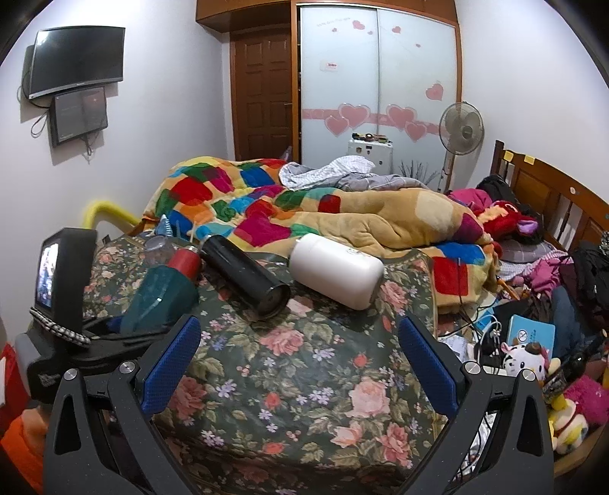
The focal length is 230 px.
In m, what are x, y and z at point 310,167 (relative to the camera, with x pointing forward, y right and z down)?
(2.156, 0.132, -0.809)

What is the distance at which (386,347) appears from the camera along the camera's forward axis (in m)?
0.295

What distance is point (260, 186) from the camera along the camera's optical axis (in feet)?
3.485

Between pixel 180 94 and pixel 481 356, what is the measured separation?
2.555m

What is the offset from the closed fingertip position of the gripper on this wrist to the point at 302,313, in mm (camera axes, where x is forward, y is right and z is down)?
(221, 7, 58)

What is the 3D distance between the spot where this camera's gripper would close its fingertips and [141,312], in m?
0.152

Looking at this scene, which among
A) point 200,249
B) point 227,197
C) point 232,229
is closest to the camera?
point 200,249

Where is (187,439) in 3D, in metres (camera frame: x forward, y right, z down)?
(0.196, -0.135, 0.231)

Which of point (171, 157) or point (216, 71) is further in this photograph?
point (216, 71)

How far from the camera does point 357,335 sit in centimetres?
31.3

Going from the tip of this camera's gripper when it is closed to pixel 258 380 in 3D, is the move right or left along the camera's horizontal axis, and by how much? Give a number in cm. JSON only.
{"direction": "left", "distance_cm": 5.0}

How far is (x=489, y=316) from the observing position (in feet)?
1.718

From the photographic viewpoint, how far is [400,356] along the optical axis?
282mm

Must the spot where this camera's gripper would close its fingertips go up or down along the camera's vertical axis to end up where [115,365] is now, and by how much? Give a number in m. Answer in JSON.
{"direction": "down", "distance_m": 0.030}

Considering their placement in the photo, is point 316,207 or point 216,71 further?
point 216,71

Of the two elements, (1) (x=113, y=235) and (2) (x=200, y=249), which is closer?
(2) (x=200, y=249)

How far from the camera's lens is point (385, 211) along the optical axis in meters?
0.683

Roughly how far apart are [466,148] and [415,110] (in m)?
0.637

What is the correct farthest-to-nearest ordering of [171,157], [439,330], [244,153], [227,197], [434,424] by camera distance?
[244,153]
[171,157]
[227,197]
[439,330]
[434,424]

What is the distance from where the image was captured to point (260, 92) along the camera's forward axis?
7.557ft

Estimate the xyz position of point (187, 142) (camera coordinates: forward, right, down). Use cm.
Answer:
(192.2, -106.0, -105.5)

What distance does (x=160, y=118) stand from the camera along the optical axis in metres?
1.462

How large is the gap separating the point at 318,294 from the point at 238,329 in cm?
14.0

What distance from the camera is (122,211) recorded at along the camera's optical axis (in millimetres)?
1224

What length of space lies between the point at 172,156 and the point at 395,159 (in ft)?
6.627

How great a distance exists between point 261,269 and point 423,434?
1.063 ft

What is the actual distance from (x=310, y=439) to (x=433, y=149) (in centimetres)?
232.5
